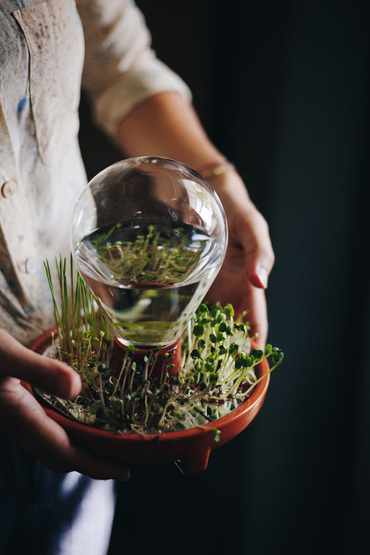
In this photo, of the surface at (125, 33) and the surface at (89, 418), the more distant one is the surface at (125, 33).
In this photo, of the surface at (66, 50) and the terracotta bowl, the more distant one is the surface at (66, 50).
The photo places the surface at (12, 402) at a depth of 469 mm.
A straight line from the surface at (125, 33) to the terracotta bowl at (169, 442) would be 481 mm long.
